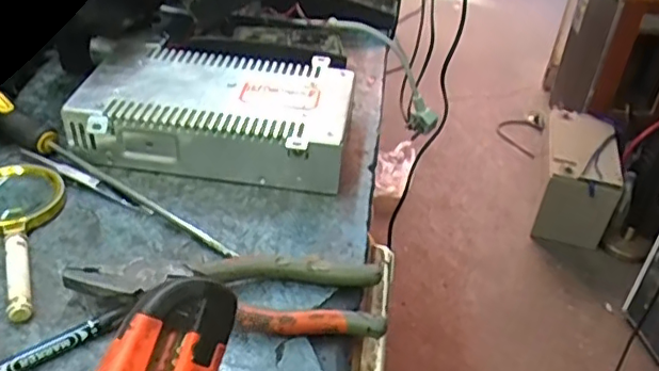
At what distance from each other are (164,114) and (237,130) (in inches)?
2.25

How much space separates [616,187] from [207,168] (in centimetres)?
146.0

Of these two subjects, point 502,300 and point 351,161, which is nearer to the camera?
point 351,161

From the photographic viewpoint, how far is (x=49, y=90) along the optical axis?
0.591 meters

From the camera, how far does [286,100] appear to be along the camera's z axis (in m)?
0.513

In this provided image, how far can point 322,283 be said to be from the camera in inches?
16.45

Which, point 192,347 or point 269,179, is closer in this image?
point 192,347

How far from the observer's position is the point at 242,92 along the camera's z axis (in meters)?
0.516

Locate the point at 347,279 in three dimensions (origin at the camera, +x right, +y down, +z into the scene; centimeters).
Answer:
(1.1, 6.2, 41.4)

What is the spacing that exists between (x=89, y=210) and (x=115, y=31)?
0.678 feet

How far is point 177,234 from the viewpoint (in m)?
0.454

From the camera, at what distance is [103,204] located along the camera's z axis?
18.57 inches

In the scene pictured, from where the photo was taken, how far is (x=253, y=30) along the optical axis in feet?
2.222

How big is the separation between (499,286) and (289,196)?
1155mm

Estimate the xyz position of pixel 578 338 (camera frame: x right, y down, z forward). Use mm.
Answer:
(554, 341, 1411)

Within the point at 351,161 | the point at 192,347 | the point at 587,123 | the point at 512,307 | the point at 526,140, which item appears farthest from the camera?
the point at 526,140

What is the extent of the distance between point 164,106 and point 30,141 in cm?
10.9

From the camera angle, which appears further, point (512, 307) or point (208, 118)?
point (512, 307)

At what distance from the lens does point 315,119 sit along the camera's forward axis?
0.489 meters

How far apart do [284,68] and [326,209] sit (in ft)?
0.479

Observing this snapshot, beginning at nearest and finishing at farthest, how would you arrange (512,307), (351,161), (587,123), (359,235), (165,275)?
(165,275) < (359,235) < (351,161) < (512,307) < (587,123)

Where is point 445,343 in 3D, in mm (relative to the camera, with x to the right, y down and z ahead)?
(256, 350, 1401)

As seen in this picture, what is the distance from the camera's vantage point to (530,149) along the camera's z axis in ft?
6.941
